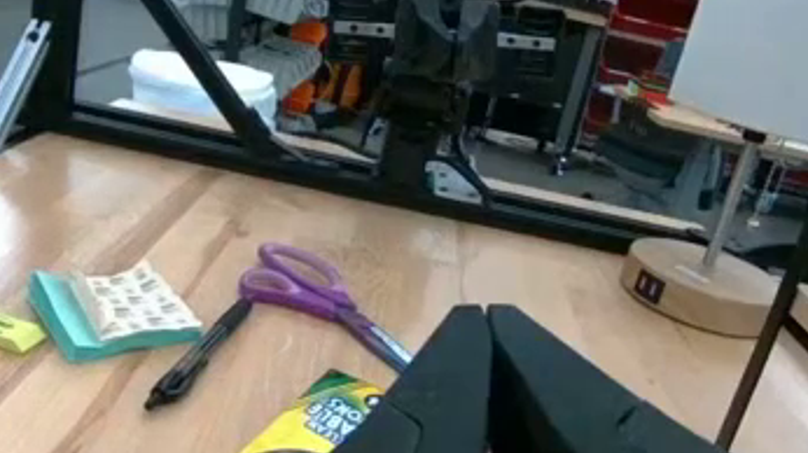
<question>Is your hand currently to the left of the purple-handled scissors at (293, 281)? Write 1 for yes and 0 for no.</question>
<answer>0</answer>
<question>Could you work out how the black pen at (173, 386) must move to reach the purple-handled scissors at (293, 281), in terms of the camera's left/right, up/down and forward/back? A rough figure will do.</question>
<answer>Right: 42 millimeters, up: 41 millimeters and forward: 137 millimeters.</answer>
